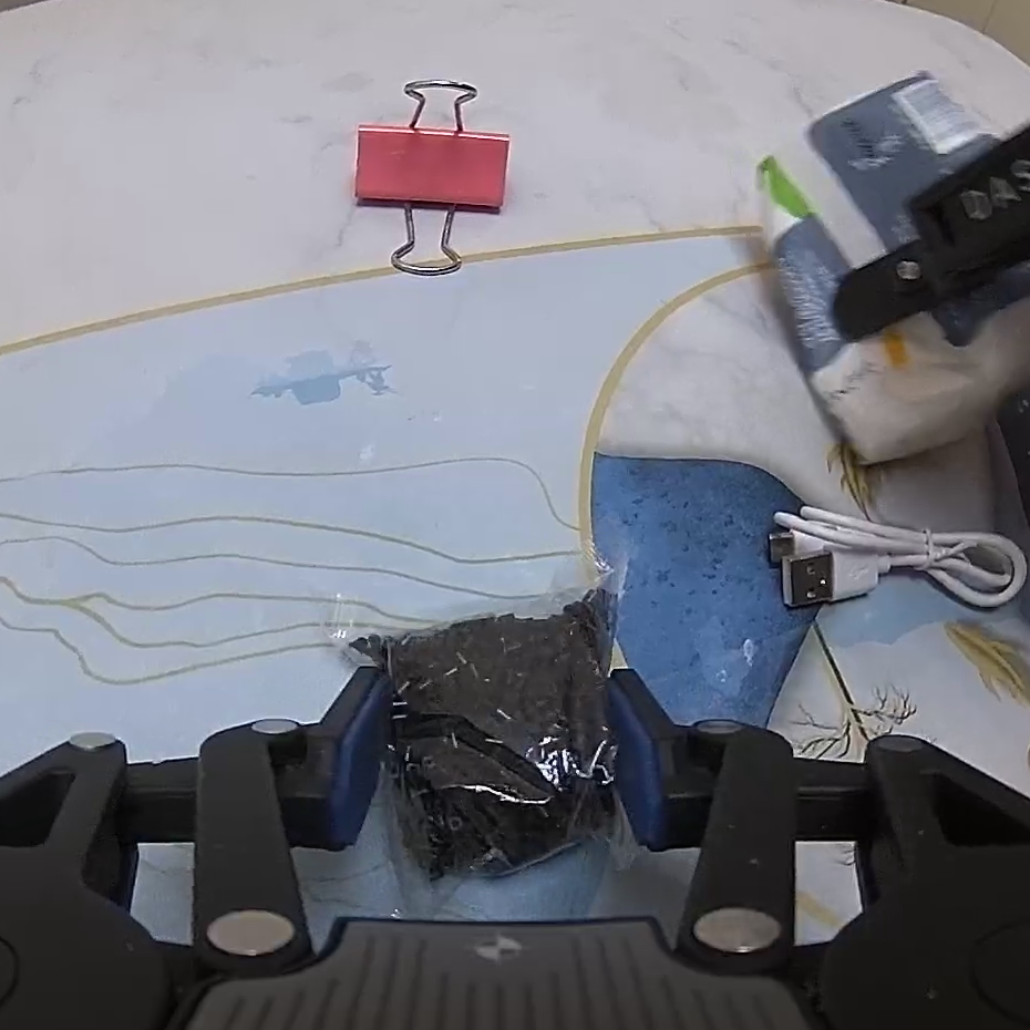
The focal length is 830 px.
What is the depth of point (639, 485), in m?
0.209
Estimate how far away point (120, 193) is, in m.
0.260
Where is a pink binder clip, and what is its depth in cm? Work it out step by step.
Location: (408, 164)
Edges: (355, 174), (505, 180)
Size in the image = sqrt((505 - 355)^2 + (180 - 174)^2) = 150 px
Physical size: about 4.9 cm
Distance = focal length * physical size / size in the image = 830 * 4.9 / 150 = 27.1 cm
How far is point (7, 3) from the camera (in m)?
0.792
